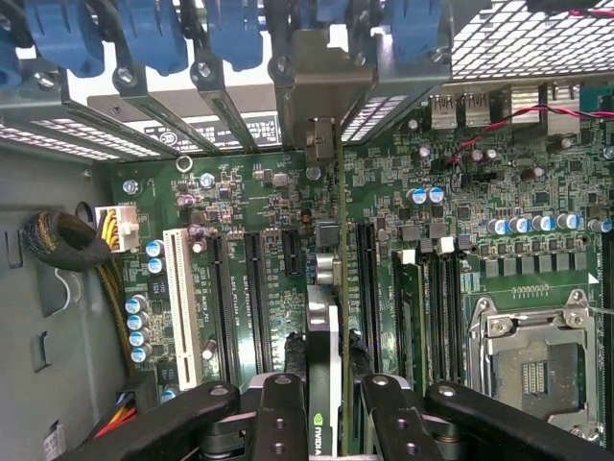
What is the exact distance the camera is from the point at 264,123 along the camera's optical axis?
0.147 metres

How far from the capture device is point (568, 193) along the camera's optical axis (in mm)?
215

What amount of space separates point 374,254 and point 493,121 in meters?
0.094

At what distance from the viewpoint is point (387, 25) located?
0.093m

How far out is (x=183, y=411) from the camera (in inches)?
3.37

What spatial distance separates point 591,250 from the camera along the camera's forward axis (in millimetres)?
217

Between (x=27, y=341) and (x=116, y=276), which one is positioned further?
(x=116, y=276)

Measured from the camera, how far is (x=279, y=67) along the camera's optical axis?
0.098 meters

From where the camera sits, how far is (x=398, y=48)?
0.308ft

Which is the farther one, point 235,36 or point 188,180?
point 188,180

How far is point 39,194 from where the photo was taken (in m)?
0.156

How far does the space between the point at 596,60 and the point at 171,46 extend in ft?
0.565

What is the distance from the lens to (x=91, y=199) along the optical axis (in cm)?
19.5

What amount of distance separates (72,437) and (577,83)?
0.286 m

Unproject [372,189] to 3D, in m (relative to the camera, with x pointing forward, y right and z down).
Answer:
(0.210, 0.037, -0.025)

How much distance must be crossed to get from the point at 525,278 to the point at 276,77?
0.625 ft

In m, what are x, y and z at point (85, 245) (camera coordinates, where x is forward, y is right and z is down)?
(0.161, -0.095, 0.005)

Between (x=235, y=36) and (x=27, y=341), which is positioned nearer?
(x=235, y=36)

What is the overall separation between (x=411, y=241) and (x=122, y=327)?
0.167 metres

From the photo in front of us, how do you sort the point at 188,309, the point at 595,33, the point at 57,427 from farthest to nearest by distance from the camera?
1. the point at 188,309
2. the point at 57,427
3. the point at 595,33

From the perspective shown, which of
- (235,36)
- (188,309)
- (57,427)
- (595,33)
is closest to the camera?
(235,36)

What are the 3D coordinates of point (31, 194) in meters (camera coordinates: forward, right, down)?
(0.151, -0.111, -0.016)

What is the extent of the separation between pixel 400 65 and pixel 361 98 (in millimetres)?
19
